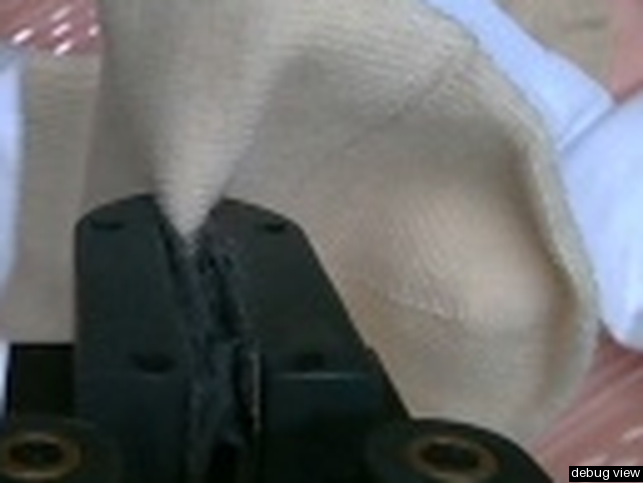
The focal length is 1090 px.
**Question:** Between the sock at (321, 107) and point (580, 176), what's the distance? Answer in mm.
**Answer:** 204 mm

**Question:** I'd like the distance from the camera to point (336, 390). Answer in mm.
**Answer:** Roughly 83 mm from the viewpoint.

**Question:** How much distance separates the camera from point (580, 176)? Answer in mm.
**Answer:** Roughly 328 mm from the viewpoint.

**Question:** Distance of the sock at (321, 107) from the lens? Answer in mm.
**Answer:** Looks like 136 mm.

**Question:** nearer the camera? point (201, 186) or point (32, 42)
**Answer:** Pretty sure it's point (201, 186).

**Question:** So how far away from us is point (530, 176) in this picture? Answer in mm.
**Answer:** Roughly 143 mm.

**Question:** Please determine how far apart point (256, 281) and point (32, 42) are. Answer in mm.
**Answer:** About 237 mm, straight-line.

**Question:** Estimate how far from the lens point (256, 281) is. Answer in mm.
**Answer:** Estimated at 97 mm.

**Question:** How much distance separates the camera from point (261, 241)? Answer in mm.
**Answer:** The camera is 112 mm from point (261, 241).

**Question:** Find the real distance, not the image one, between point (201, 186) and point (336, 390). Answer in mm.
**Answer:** 48 mm

